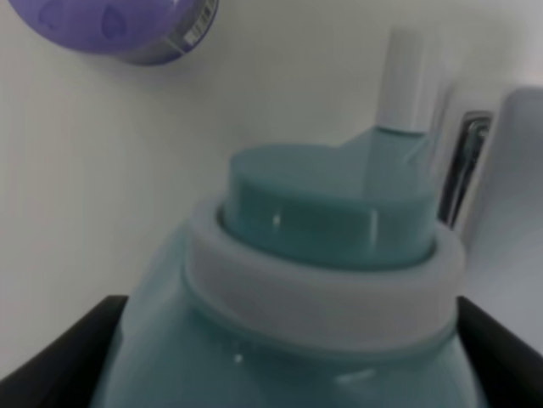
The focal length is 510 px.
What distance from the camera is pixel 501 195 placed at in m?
0.206

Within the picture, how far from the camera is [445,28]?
20.8cm

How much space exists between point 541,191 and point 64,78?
8.12 inches

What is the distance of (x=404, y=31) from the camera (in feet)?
0.688

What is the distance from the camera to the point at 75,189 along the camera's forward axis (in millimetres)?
230

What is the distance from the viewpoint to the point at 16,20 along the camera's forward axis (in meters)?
0.230

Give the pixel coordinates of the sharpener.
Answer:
[322,281]

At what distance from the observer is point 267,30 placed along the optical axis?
0.217m

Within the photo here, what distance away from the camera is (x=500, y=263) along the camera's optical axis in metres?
0.207

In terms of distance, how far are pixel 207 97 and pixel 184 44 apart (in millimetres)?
25

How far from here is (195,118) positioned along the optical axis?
0.222 m

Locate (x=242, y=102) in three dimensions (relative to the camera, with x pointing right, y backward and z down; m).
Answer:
(-0.012, -0.220, -0.045)

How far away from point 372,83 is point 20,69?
0.155 meters

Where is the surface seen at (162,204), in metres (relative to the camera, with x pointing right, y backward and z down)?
(-0.047, -0.225, -0.001)
